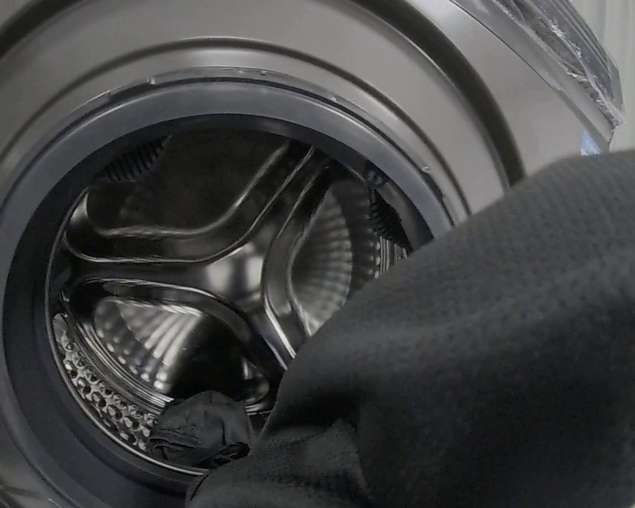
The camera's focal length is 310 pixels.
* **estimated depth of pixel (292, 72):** 15cm
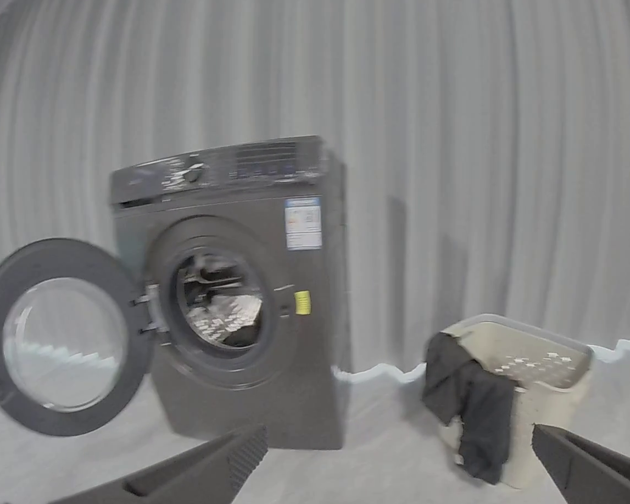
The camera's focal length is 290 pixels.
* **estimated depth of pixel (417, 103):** 87cm
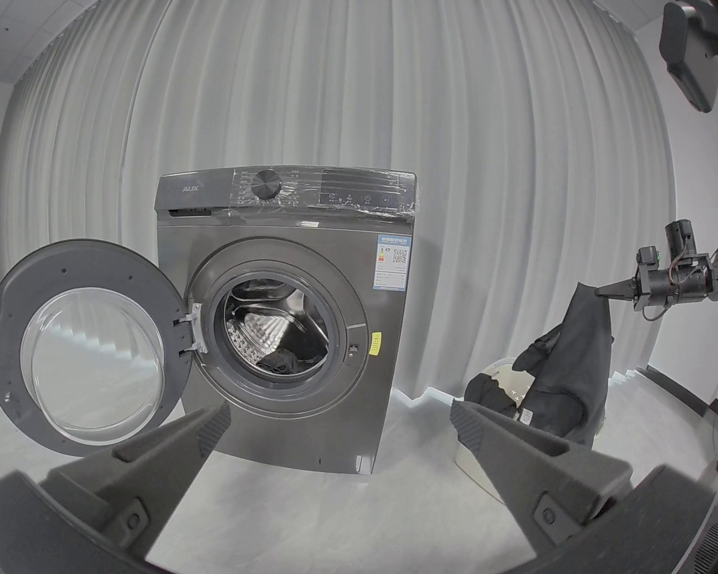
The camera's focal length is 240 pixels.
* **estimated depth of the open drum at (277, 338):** 81cm
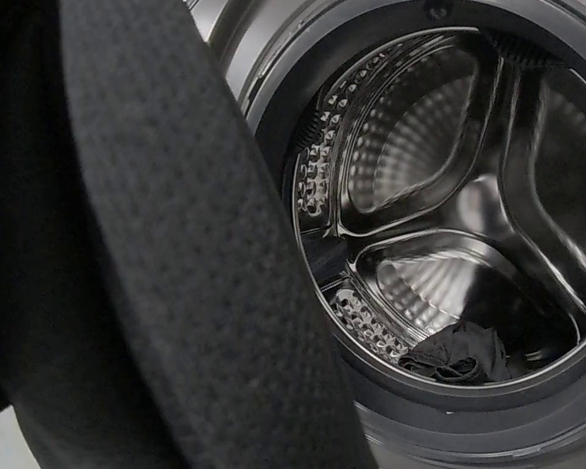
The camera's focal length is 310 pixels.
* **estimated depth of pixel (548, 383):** 17cm
